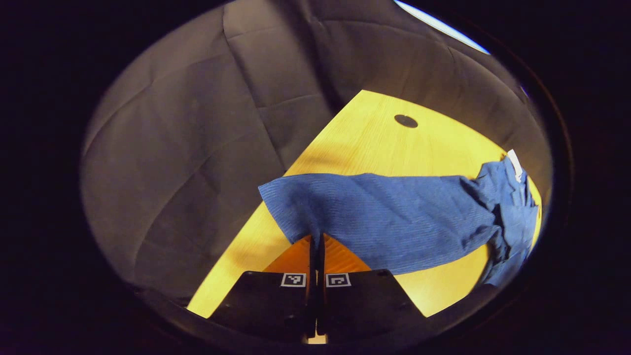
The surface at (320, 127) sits 22.1 in from the camera.
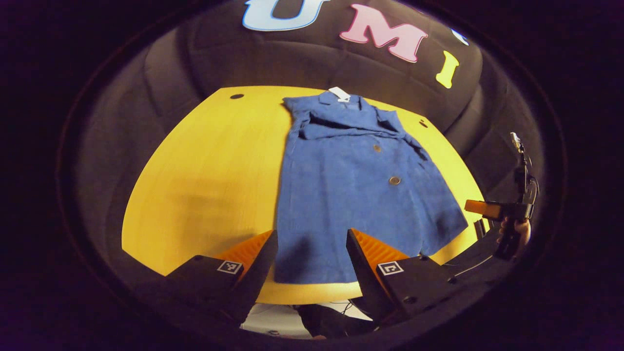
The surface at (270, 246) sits 5.1 in from the camera.
